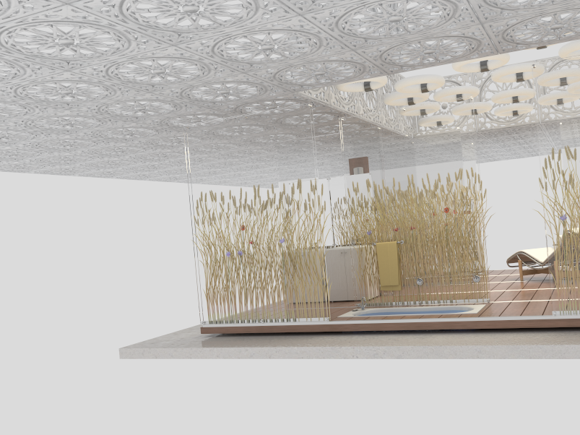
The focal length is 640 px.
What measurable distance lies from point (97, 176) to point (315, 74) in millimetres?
9224

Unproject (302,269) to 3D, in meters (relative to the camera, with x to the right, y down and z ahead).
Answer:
(0.15, 0.63, 7.70)

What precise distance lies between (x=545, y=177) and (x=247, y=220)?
11.5 ft

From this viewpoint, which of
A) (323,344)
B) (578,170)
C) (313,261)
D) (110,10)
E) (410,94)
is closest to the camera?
(110,10)

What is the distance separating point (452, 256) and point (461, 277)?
0.92 ft

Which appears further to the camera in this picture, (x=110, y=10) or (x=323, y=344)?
(x=323, y=344)

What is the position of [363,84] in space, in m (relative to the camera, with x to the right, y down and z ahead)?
(1.03, -1.86, 9.02)

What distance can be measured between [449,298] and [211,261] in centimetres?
311

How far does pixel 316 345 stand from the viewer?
6971mm

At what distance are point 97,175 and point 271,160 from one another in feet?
26.8

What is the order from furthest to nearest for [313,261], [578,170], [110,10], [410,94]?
[410,94]
[313,261]
[578,170]
[110,10]

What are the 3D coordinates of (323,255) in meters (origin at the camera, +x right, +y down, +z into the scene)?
(0.40, 0.46, 7.66)

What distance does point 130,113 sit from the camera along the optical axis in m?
8.35

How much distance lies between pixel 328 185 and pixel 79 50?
5303 millimetres

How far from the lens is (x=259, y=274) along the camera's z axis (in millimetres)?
7952

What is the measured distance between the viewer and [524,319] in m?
6.63

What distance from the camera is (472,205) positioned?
8.05 meters

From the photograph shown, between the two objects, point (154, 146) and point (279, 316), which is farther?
point (154, 146)

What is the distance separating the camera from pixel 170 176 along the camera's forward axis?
53.5 feet

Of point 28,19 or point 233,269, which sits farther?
point 233,269

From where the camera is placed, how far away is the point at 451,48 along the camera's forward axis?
6456mm

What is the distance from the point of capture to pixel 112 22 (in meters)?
4.96

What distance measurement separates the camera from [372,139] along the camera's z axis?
8.61 m
